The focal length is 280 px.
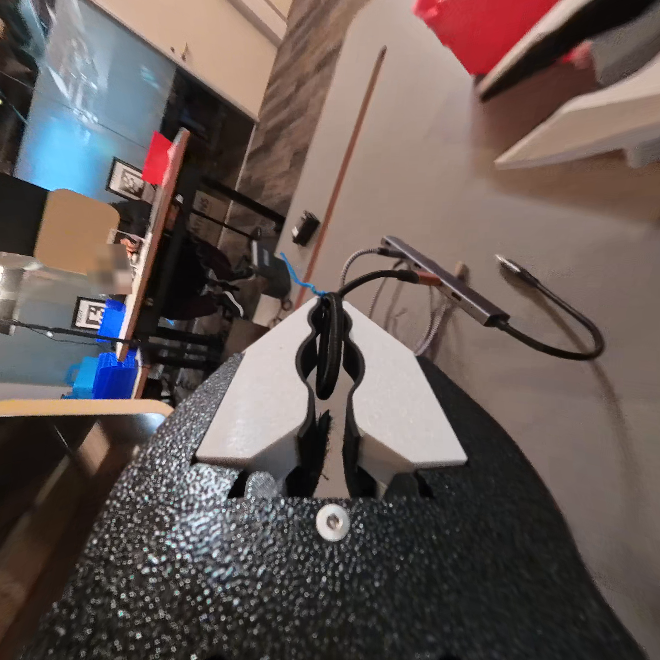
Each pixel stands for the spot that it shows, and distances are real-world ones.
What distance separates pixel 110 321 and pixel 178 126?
2730 mm

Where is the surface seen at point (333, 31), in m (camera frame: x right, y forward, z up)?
(0.028, 2.362, 2.547)

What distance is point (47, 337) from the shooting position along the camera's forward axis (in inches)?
114.83

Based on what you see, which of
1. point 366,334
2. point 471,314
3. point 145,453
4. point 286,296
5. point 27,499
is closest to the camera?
point 145,453

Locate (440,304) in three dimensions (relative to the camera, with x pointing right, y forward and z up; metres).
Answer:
(0.119, 0.296, 0.028)

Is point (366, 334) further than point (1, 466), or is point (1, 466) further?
point (1, 466)

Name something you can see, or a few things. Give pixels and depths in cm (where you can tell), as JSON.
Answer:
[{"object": "grey braided cable", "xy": [354, 257]}, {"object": "bundled black usb-c cable", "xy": [330, 342]}, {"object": "blue twist tie", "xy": [295, 277]}, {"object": "grey hub", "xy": [461, 293], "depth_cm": 17.8}]

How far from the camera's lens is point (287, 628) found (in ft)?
0.127

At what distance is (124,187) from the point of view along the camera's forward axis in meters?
2.059

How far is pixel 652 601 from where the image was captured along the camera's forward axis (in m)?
0.157

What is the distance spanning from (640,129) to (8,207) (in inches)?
65.21

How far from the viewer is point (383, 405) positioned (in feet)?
0.254

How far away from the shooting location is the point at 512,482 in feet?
0.196

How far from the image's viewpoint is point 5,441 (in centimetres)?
32.3

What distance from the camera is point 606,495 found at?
0.587ft

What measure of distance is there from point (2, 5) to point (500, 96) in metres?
4.231

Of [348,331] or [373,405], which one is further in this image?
[348,331]

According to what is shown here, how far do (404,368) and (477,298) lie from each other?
113mm
